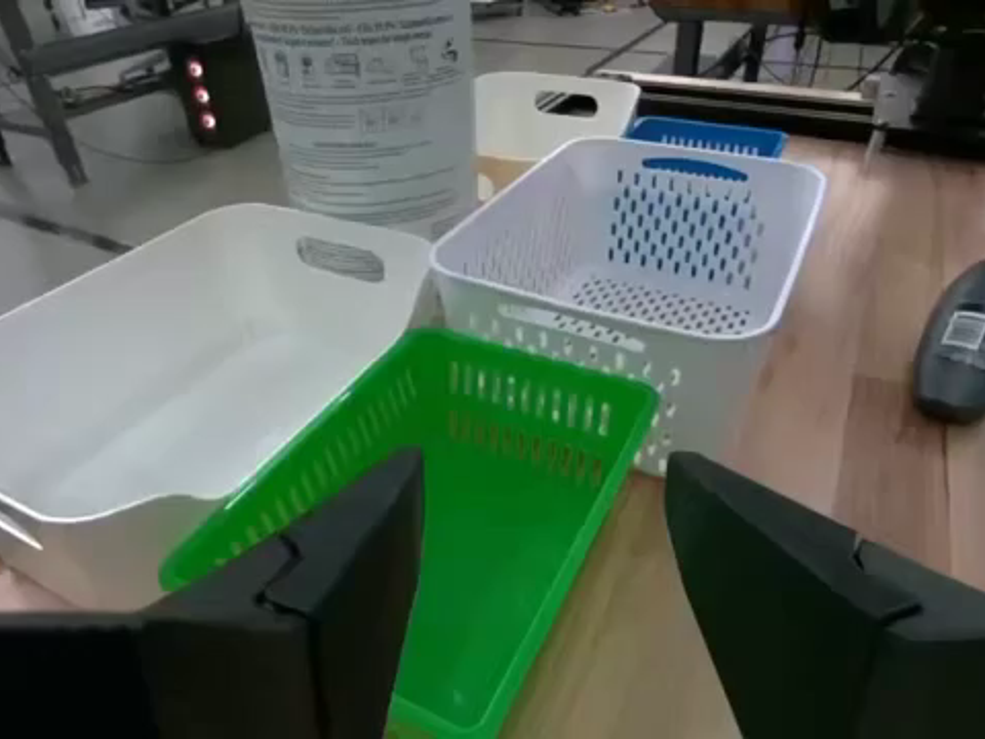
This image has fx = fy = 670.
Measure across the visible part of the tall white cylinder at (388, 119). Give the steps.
Real size ≈ 9.8 cm
Edges: (273, 119), (473, 119)
Size in the image = 473 - 273 = 200 px
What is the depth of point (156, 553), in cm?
20.7
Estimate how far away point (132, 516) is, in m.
0.192
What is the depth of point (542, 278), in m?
0.411
